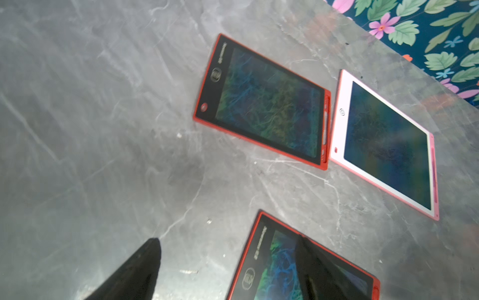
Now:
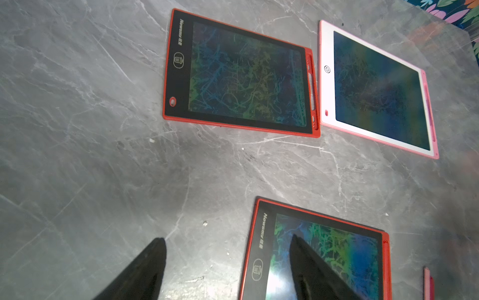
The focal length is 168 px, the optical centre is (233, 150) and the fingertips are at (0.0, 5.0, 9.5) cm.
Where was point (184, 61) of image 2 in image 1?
[220, 76]
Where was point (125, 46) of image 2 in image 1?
[175, 54]
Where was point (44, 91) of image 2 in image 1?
[103, 74]
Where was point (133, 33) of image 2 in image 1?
[184, 45]
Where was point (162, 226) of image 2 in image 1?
[171, 213]
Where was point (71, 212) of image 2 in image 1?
[99, 178]
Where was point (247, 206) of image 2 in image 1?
[249, 215]
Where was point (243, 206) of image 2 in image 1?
[245, 215]
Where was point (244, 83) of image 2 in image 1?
[267, 106]
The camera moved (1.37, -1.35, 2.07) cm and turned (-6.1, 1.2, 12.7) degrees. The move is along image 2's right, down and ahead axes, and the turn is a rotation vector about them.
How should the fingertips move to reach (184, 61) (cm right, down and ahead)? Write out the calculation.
In image 1: (220, 76)
Lens distortion: small, but non-square pixels can throw off triangulation
Estimated depth: about 21.2 cm
Right of the camera: about -6.2 cm
Down from the camera: about -10.5 cm
Offset = (right, down, depth) - fingertips = (-6.2, -10.5, 21.2) - (0.0, 5.0, 9.5) = (-6.2, -15.5, 11.7) cm
If I closed now, would that point be between the fingertips? no
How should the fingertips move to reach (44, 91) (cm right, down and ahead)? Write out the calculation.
In image 1: (103, 74)
Lens distortion: small, but non-square pixels can throw off triangulation
Estimated depth: about 16.6 cm
Right of the camera: about -18.8 cm
Down from the camera: about -5.5 cm
Offset = (right, down, depth) - fingertips = (-18.8, -5.5, 16.6) - (0.0, 5.0, 9.5) = (-18.8, -10.5, 7.1) cm
If I closed now, would that point be between the fingertips? no
